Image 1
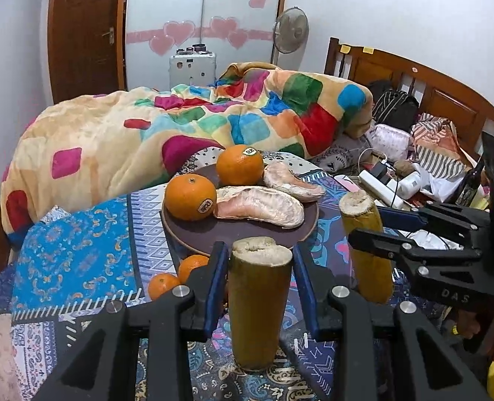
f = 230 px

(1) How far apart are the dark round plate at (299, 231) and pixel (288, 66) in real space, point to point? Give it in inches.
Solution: 83.0 inches
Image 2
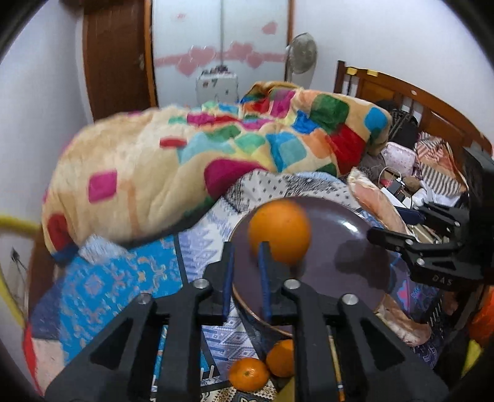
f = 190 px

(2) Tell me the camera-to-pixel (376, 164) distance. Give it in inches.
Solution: 24.8 inches
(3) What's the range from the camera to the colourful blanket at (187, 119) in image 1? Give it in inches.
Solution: 25.7 inches
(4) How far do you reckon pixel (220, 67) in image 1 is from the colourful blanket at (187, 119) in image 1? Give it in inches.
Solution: 61.3 inches
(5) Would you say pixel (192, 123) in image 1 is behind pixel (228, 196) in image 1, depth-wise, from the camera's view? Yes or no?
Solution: yes
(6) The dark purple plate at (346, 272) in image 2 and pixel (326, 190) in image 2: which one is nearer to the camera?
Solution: the dark purple plate at (346, 272) in image 2
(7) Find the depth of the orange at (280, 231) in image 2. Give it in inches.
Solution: 7.0 inches
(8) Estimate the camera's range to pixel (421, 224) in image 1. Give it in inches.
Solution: 6.1 inches
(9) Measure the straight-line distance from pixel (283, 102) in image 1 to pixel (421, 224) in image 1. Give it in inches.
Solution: 27.5 inches
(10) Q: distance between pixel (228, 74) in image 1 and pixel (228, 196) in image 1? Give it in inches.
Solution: 41.1 inches
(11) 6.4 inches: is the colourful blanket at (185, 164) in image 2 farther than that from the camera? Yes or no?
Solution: yes
